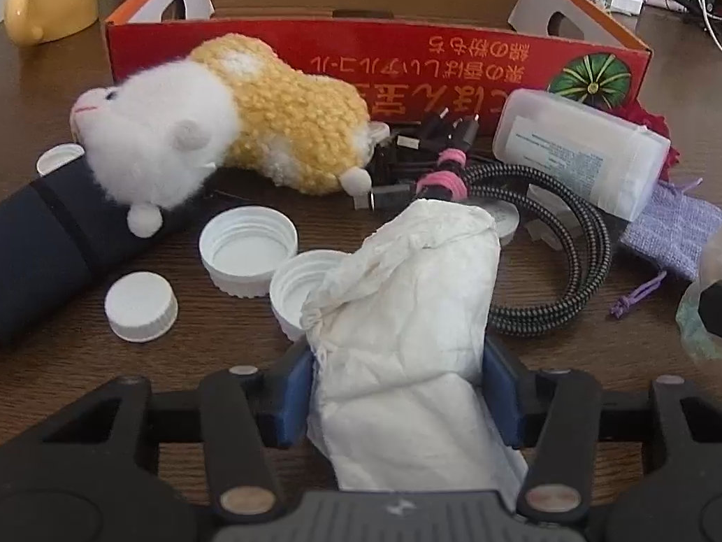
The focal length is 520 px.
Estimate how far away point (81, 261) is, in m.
0.182
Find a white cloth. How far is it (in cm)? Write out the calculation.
Location: (413, 333)
Edges: (314, 371), (484, 351)
Span in pixels = sqrt((484 - 314)^2 + (371 - 351)^2) = 171 px
Real span: about 4.4 cm
Distance from the camera = focal length * real span / span in pixels = 520 * 4.4 / 171 = 13.4 cm
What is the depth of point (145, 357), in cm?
17.7
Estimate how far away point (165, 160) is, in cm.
17.8
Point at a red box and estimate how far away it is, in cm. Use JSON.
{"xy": [378, 71], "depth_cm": 28.4}
